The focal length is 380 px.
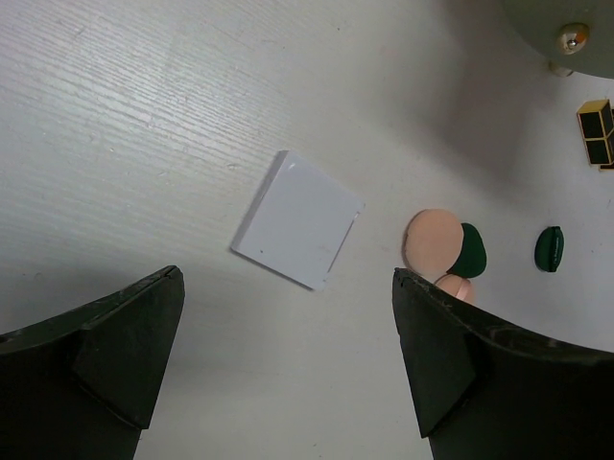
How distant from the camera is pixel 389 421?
1.144ft

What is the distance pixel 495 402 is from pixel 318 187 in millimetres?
211

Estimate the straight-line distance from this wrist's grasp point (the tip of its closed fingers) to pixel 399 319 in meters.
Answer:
0.05

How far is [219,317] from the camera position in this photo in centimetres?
25.1

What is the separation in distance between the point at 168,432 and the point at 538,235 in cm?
42.0

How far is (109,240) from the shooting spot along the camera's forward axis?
212mm

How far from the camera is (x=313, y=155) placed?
0.27m

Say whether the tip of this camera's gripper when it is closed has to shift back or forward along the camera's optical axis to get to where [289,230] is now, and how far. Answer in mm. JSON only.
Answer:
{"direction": "forward", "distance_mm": 112}

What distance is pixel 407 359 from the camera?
12.8cm

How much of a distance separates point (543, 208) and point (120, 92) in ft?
1.42

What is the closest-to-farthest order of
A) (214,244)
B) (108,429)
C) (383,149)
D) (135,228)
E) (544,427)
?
(544,427)
(108,429)
(135,228)
(214,244)
(383,149)

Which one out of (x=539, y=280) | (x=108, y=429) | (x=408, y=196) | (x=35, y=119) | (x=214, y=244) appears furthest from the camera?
(x=539, y=280)

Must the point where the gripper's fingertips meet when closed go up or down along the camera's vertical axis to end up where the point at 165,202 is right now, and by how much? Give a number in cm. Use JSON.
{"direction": "up", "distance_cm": 3.5}

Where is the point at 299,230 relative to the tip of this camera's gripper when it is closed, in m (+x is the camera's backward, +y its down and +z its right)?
(-0.115, -0.019, 0.005)

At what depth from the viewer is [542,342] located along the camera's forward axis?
0.07 m

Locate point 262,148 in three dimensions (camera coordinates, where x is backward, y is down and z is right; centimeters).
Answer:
(-24.9, -5.6, -2.5)

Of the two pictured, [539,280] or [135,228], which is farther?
[539,280]

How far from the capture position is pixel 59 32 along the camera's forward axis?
0.19 metres

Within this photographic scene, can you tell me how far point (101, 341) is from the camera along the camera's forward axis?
8.9cm

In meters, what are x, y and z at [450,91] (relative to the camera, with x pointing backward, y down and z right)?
(-0.323, -0.123, 0.130)

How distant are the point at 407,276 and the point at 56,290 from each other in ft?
0.61

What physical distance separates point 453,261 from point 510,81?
0.19m

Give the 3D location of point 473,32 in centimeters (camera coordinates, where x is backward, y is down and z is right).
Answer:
(-32.6, -17.7, 15.2)

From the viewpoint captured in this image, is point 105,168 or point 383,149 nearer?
point 105,168

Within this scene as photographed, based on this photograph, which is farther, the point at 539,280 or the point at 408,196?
the point at 539,280

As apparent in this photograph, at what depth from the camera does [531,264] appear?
0.42 m

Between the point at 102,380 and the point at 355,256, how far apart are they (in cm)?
23.0
